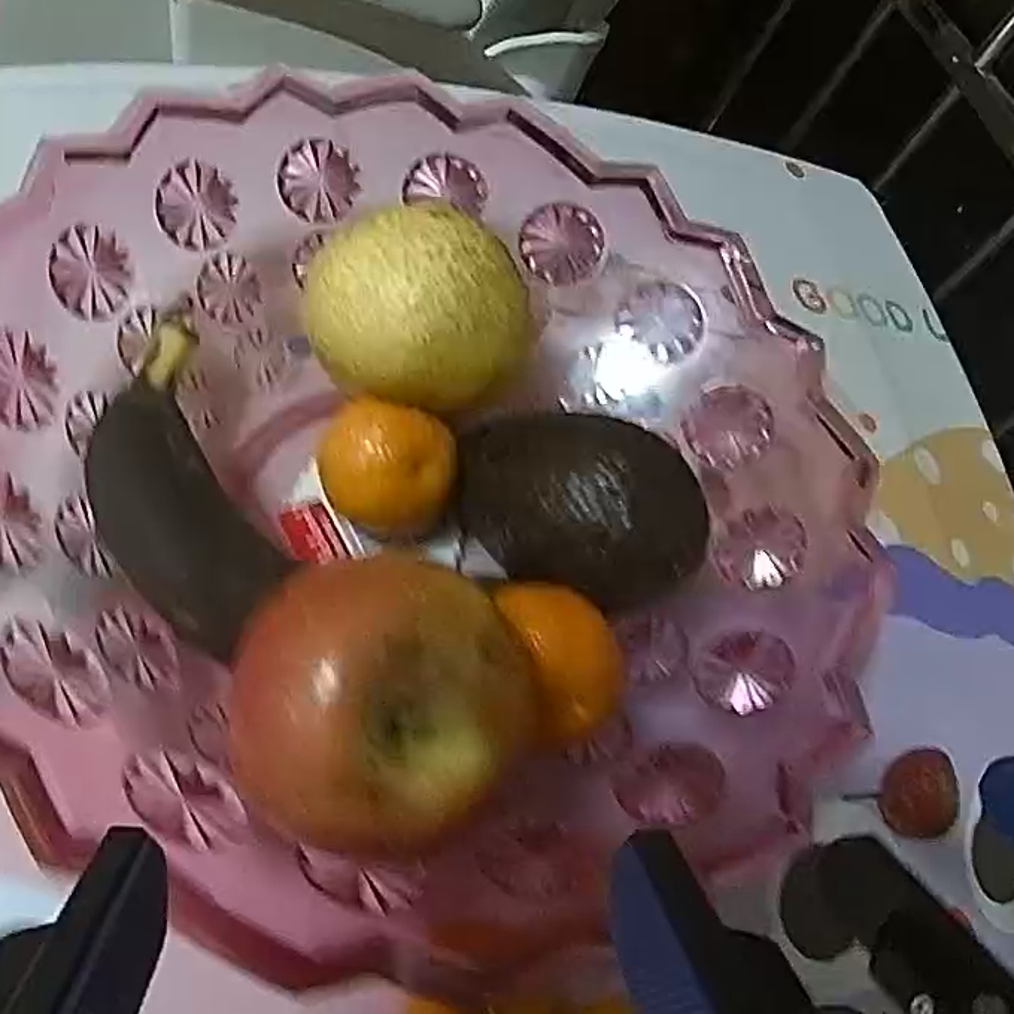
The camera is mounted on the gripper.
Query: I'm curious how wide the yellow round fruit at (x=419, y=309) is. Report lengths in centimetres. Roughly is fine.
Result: 6 centimetres
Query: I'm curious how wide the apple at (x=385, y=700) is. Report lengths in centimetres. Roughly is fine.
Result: 6 centimetres
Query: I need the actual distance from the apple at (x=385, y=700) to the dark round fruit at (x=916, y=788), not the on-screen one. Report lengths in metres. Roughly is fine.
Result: 0.21 metres
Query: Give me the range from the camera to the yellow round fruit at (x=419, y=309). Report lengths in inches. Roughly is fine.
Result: 9 inches
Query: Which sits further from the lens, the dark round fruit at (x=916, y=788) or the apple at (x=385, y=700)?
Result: The dark round fruit
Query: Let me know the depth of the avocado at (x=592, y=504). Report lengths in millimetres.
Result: 234 millimetres
